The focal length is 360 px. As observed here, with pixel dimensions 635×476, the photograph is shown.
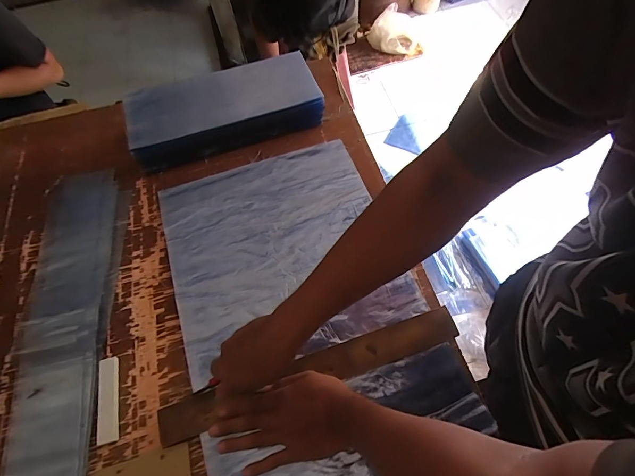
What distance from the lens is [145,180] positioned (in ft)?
2.291

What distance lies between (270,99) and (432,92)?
6.755 ft

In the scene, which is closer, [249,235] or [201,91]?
[249,235]

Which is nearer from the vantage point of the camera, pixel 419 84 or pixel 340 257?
pixel 340 257

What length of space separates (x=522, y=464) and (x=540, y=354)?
9.01 inches

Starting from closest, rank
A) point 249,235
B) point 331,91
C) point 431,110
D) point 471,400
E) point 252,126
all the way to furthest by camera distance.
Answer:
point 471,400 → point 249,235 → point 252,126 → point 331,91 → point 431,110

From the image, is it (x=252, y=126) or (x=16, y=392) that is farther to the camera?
(x=252, y=126)

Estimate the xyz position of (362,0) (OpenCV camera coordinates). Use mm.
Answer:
(278, -1454, 2178)

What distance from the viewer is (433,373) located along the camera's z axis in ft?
1.664

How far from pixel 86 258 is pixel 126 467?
1.097 ft

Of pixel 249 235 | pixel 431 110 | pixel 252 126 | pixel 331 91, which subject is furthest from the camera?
pixel 431 110

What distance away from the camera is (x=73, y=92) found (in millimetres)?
2047

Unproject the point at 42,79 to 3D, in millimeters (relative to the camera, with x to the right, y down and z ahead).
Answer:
(-834, -482, 1079)

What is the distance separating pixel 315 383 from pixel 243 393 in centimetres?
9.8

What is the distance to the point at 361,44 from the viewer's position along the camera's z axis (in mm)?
2234

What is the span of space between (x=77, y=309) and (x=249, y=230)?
0.294m

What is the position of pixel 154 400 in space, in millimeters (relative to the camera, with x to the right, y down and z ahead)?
(-233, 233, 508)

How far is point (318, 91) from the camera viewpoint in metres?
0.715

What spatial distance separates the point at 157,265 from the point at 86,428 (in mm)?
252

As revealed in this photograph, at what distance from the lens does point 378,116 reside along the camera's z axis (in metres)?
2.080

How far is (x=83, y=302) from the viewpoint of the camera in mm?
566

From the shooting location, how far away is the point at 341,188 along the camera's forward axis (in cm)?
66.8

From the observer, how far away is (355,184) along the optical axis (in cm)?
67.5
